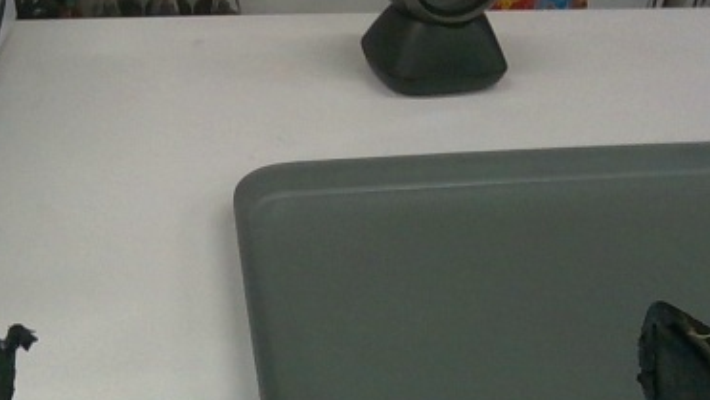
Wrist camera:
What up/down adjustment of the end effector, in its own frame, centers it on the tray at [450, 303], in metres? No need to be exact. 0.17 metres down.
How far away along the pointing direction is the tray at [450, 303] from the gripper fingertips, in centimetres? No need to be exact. 20 centimetres.
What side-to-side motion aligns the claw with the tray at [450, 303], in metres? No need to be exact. 0.09 metres right.
